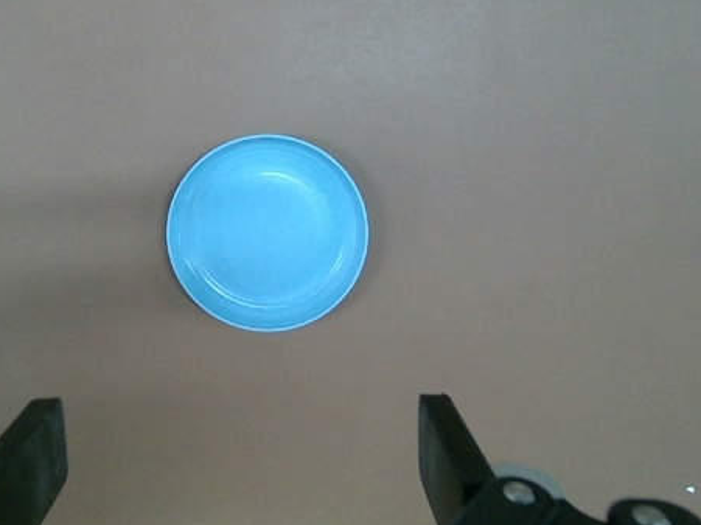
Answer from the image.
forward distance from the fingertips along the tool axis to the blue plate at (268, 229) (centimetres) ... 44.2
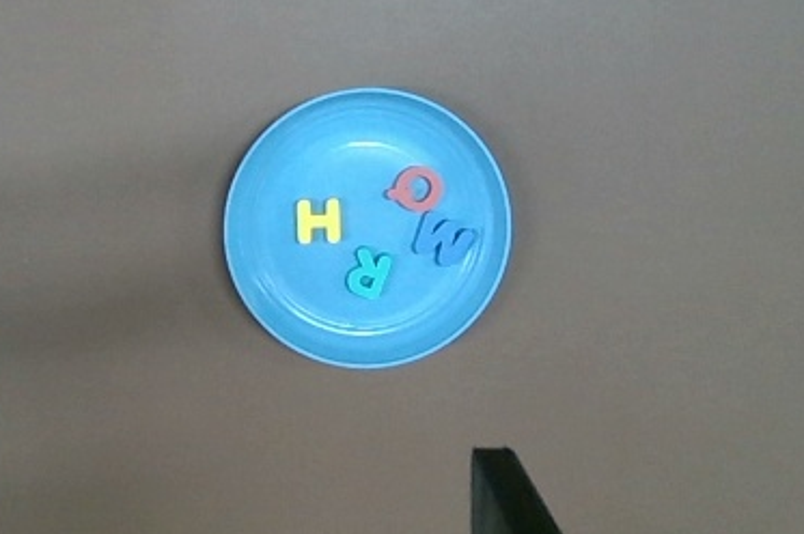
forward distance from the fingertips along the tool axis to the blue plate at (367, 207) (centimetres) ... 42.5
